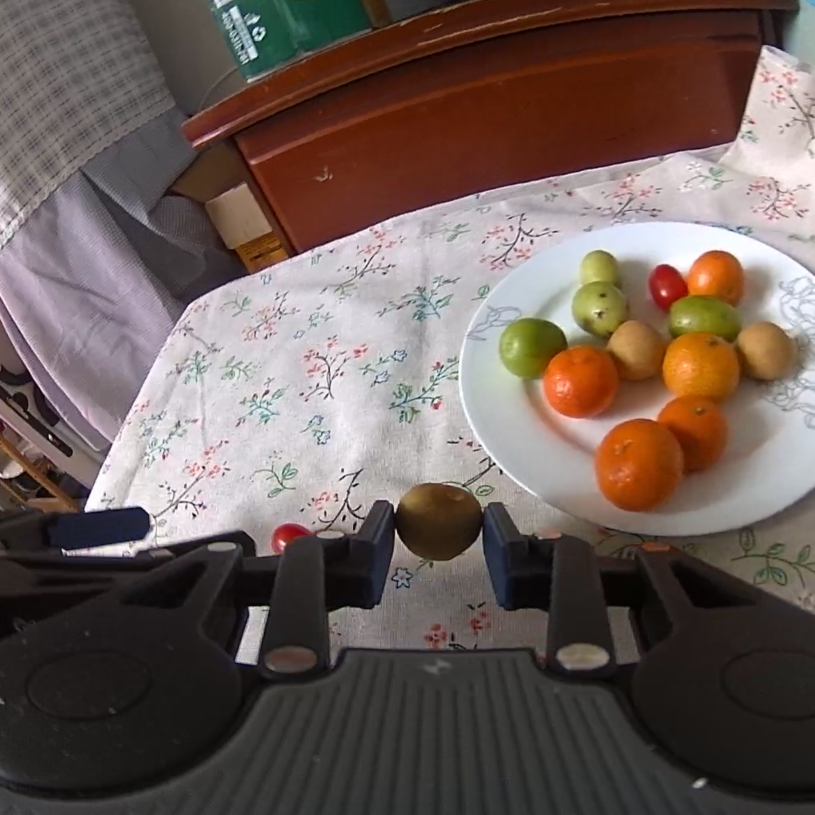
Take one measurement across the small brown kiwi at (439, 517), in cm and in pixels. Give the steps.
Physical size ≈ 2.3 cm
Endpoints: (439, 482), (439, 561)
Size in the image = 561 − 482 = 79 px
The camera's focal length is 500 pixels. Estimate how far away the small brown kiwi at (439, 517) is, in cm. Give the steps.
Distance from the camera = focal length × physical size / size in the image = 500 × 2.3 / 79 = 14.6 cm
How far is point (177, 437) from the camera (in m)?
0.322
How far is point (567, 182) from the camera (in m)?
0.356
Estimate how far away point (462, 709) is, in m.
0.048
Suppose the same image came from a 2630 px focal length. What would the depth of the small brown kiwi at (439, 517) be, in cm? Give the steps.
Distance from the camera = focal length × physical size / size in the image = 2630 × 2.3 / 79 = 76.6 cm
